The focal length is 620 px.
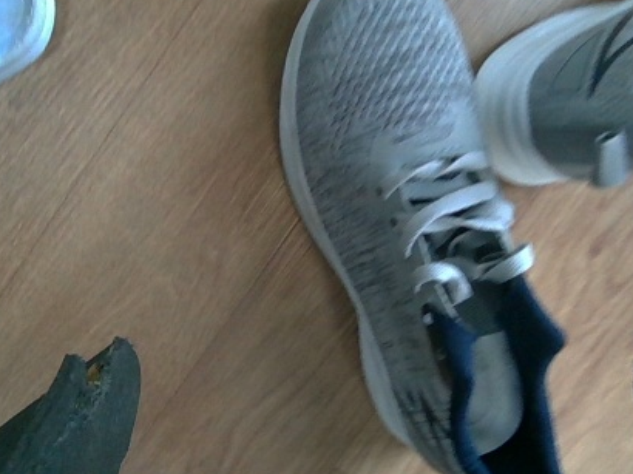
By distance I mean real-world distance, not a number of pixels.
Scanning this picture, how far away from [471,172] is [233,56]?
13.1 centimetres

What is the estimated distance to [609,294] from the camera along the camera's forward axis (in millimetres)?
365

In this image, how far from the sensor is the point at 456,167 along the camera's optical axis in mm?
242

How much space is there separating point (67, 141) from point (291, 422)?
0.641ft

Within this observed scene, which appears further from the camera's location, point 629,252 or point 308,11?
point 629,252

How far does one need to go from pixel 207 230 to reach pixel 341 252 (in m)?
0.08

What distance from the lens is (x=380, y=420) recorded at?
366mm

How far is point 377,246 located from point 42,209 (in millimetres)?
167

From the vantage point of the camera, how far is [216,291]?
330mm

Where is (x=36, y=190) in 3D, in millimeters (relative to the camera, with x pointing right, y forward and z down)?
(-137, 302, -23)

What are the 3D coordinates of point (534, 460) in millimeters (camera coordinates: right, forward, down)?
(93, 260, 95)

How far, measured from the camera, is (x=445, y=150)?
245 mm

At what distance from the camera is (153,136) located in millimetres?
304

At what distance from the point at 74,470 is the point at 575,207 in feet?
1.06

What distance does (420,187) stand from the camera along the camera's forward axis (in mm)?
246

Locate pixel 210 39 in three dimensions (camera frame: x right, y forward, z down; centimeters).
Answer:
(-5.1, 29.6, -9.5)

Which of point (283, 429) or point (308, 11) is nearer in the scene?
point (308, 11)

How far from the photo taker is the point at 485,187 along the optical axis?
241mm

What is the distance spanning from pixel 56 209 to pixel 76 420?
250 mm

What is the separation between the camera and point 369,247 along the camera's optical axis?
0.27 m
